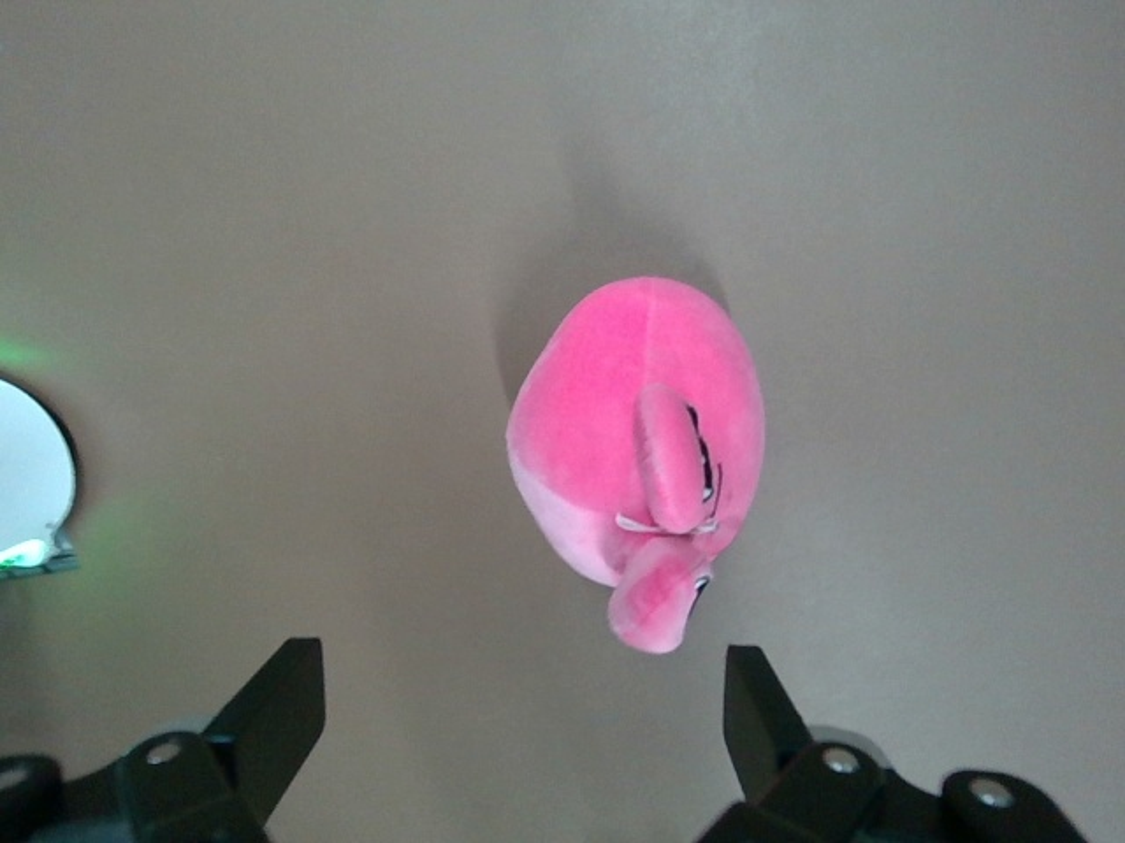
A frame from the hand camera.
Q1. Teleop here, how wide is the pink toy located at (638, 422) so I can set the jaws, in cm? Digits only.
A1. 13.9

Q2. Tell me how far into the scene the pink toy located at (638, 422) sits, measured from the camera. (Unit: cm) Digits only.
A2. 29.1

